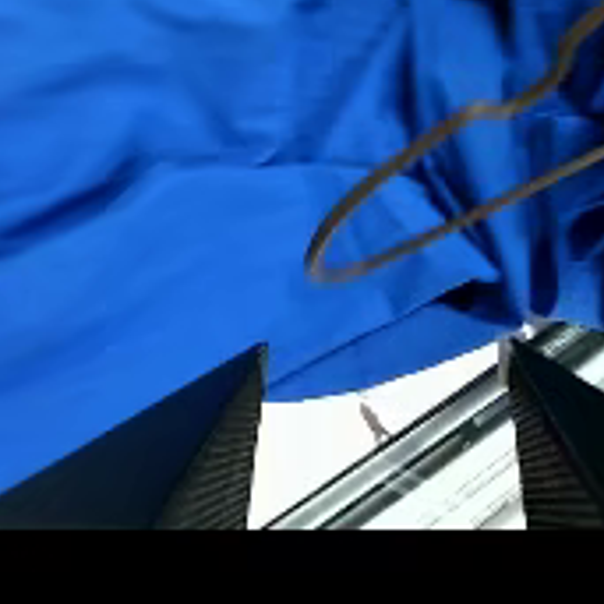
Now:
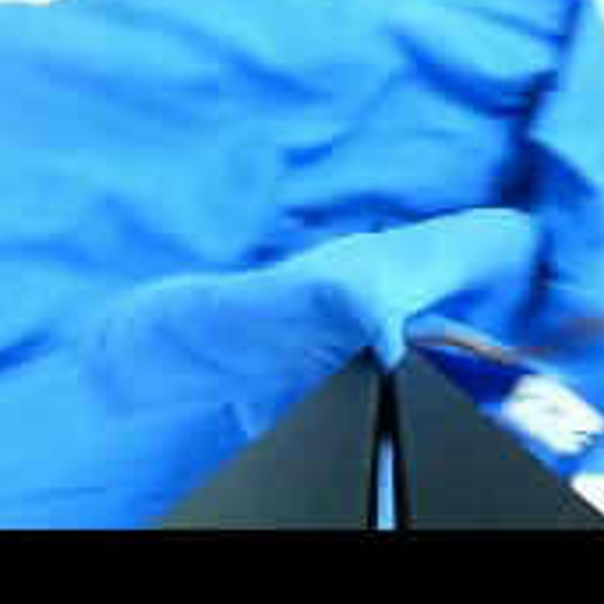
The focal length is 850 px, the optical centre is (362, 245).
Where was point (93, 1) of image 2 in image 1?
out of view
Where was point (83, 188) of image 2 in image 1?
out of view
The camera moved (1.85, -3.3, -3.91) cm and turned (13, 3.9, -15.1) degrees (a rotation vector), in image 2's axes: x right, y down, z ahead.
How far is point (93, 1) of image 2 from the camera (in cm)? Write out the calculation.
Match in image 1: out of view, so can't triangulate
Depth ~ 44.2 cm
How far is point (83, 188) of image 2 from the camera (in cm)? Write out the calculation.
Match in image 1: out of view, so can't triangulate
Depth ~ 43.3 cm
